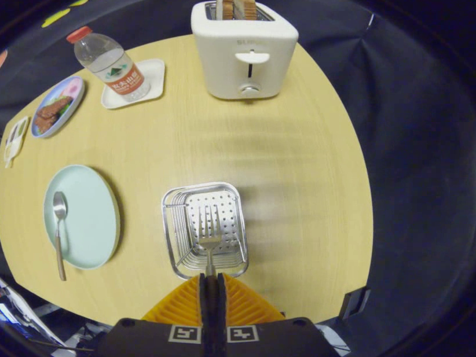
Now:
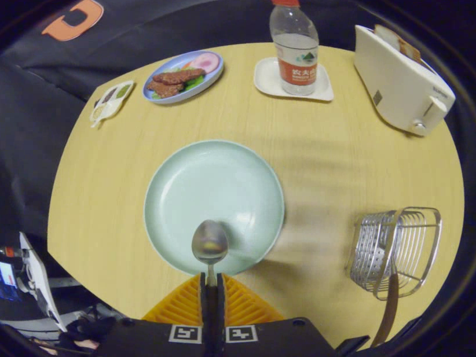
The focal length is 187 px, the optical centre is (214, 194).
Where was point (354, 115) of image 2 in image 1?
[186, 102]
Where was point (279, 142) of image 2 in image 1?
[117, 150]
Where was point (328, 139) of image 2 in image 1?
[156, 135]
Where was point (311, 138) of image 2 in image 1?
[141, 139]
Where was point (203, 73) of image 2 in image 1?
[69, 101]
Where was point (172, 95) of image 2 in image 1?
[48, 128]
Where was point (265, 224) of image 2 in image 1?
[115, 220]
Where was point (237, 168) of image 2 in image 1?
[90, 181]
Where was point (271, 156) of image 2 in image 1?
[111, 164]
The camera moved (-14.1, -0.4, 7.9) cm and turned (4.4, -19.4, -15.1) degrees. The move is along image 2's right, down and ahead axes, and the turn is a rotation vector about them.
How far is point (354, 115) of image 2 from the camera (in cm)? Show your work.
In image 1: (186, 102)
Lens distortion: too large to triangulate
Estimated depth ≈ 22.2 cm
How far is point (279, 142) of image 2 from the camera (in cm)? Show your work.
In image 1: (117, 150)
Lens distortion: too large to triangulate
Estimated depth ≈ 26.2 cm
